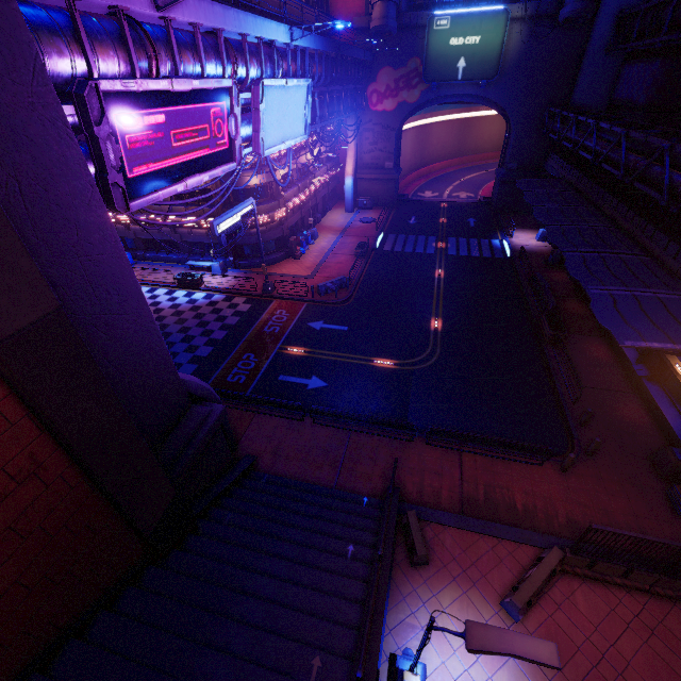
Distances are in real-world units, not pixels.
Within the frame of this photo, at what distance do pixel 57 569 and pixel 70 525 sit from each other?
849 millimetres

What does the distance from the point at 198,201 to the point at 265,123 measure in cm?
1544

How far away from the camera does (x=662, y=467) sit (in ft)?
45.6

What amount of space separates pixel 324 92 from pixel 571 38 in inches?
985

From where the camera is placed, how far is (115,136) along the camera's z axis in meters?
8.92

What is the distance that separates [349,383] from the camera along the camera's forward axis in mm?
19156

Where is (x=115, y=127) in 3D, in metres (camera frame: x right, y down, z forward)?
(-5.85, -5.55, 8.85)

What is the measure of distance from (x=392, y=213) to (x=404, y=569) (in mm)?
40272

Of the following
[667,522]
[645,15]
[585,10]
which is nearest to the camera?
[667,522]

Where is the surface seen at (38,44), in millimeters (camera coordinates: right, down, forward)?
(-6568, -6453, 7414)

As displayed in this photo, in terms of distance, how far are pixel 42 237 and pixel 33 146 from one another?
1636 millimetres

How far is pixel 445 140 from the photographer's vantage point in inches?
2416

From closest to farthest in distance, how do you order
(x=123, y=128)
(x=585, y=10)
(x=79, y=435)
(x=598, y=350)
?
(x=79, y=435) → (x=123, y=128) → (x=598, y=350) → (x=585, y=10)

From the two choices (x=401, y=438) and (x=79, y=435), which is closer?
(x=79, y=435)

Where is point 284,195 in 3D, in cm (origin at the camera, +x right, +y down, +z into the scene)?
(-509, -1324, 3105)

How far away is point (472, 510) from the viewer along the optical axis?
13117mm

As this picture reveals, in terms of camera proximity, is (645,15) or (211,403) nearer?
(211,403)

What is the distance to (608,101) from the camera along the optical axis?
32094mm

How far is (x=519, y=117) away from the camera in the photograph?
36844 mm

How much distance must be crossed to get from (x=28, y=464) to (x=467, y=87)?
4636cm

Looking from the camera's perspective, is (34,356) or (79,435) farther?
(79,435)

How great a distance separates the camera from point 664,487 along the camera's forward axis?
44.4 ft

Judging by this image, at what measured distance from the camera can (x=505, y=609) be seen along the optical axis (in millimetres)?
10531
